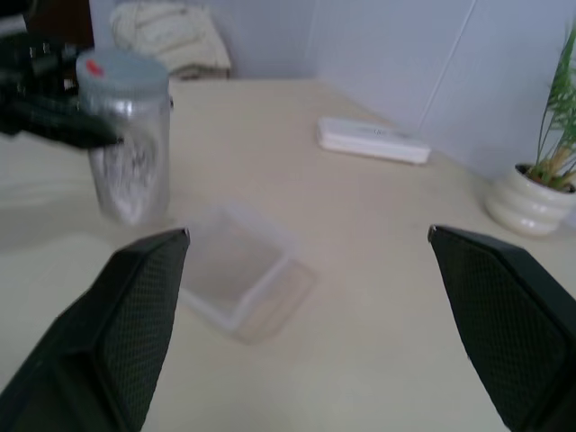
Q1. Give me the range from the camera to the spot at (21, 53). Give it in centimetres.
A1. 22.5

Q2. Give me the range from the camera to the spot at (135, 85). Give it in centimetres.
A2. 23.5

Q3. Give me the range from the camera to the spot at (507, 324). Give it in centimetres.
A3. 6.9

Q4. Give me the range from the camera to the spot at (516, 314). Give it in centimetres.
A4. 6.6

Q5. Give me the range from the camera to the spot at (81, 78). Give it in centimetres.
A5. 22.7

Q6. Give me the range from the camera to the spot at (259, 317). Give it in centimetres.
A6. 32.1

